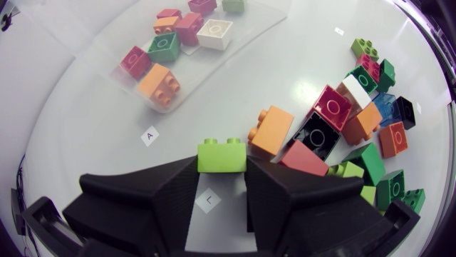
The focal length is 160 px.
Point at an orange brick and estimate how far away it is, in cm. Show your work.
Location: (266, 135)
Edge pixels: (258, 123), (285, 136)
Apparent size = √((285 - 258)² + (136 - 123)²) = 30 px
Physical size ≈ 2.1 cm
Distance = focal length · physical size / apparent size = 160 · 2.1 / 30 = 11.2 cm
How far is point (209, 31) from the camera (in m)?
0.116
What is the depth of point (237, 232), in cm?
10.6
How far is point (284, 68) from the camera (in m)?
0.158
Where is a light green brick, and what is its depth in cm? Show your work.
Location: (222, 157)
Edge pixels: (197, 155), (246, 155)
Apparent size = 246 - 197 = 49 px
Physical size ≈ 3.2 cm
Distance = focal length · physical size / apparent size = 160 · 3.2 / 49 = 10.4 cm
